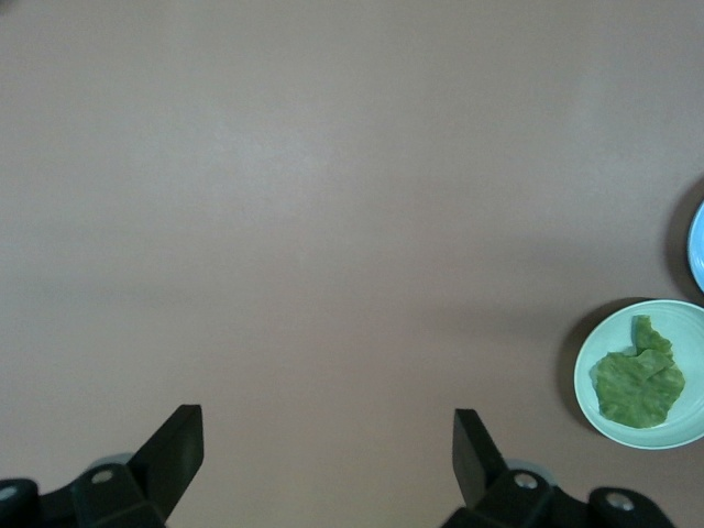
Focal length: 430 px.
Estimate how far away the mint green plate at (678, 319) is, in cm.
57.6
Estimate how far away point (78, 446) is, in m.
0.663
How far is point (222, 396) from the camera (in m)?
0.625
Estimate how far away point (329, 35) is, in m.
0.534
